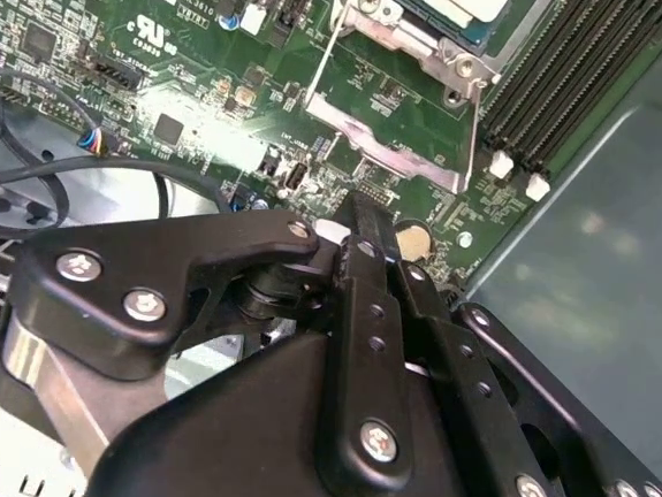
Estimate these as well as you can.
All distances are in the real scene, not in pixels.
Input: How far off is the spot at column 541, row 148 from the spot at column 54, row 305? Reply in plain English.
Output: The distance of the spot at column 54, row 305 from the spot at column 541, row 148 is about 20.1 cm.
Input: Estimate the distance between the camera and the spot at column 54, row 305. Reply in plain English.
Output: Looking through the camera, the spot at column 54, row 305 is about 6.4 cm away.
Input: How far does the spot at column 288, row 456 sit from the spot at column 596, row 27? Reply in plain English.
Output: The straight-line distance between the spot at column 596, row 27 and the spot at column 288, row 456 is 20.2 cm.
